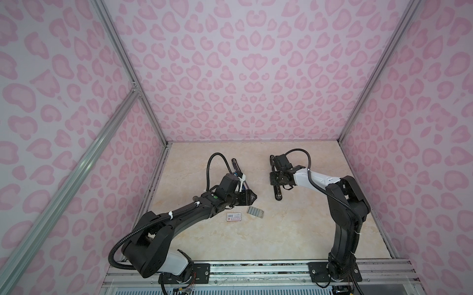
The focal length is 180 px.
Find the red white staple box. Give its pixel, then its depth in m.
(230, 216), 0.888 m
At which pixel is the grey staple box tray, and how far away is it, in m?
(255, 211), 0.918 m
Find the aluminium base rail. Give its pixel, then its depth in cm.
(215, 277), 74.4 cm
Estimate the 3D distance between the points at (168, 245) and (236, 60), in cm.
81.9
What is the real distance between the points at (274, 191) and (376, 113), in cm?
66.4
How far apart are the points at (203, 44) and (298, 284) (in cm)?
109.0
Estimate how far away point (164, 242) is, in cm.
42.9
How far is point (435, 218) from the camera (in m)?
0.68
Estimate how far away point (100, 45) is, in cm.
72.0
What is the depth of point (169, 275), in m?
0.74
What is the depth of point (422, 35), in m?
0.70
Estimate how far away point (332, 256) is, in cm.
66.2
